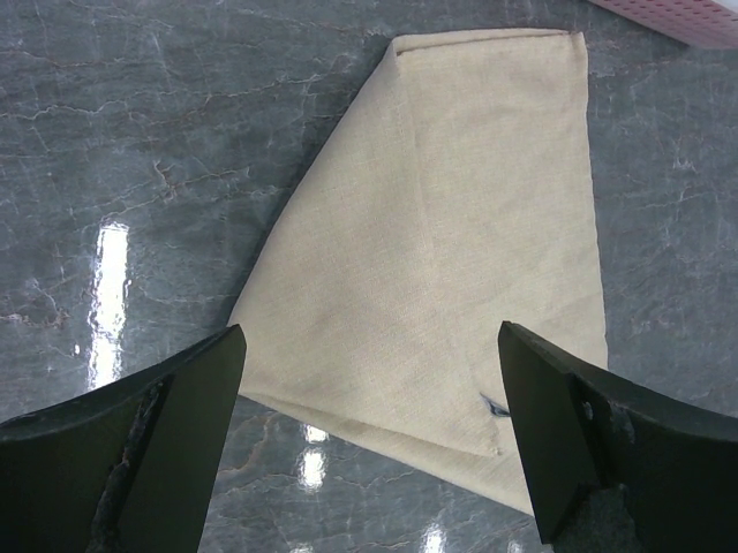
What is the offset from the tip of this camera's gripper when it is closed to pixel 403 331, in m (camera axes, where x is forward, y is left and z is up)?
(0.165, -0.021, -0.018)

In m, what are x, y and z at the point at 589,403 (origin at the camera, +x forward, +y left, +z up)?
(0.086, -0.041, -0.024)

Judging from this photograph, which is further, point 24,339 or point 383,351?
point 383,351

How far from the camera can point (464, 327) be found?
33.9 centimetres

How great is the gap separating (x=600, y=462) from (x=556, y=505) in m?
0.027

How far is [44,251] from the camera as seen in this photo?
0.753 feet

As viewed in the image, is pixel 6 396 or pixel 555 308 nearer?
pixel 6 396

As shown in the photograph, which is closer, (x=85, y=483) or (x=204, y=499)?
(x=85, y=483)

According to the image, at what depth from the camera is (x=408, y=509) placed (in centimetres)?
34.2

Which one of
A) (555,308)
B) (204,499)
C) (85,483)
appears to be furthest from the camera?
(555,308)

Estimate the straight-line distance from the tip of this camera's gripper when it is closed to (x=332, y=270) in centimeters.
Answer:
14.1

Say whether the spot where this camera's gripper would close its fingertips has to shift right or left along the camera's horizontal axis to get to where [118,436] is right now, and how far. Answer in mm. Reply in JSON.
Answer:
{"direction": "left", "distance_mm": 43}

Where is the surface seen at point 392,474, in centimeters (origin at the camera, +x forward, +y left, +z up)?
(33.2, -1.3, -14.4)

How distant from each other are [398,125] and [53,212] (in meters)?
0.190

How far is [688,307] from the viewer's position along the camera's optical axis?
443 millimetres

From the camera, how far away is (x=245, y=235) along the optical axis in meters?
0.268

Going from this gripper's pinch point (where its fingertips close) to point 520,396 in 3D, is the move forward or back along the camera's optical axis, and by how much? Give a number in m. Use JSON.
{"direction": "back", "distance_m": 0.021}

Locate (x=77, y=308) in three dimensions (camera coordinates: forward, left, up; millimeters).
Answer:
(239, 159, -16)

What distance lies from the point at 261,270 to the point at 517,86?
226 millimetres

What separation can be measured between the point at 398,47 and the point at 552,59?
0.416 ft

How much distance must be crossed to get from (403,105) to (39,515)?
24.9cm

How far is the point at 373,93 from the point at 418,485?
280 mm

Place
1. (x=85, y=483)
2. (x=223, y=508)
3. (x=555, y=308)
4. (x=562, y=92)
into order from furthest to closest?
1. (x=555, y=308)
2. (x=562, y=92)
3. (x=223, y=508)
4. (x=85, y=483)

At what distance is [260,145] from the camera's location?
0.265 m

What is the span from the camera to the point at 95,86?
0.229m

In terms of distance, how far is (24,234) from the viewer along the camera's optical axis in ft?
0.740

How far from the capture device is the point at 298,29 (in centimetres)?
26.4
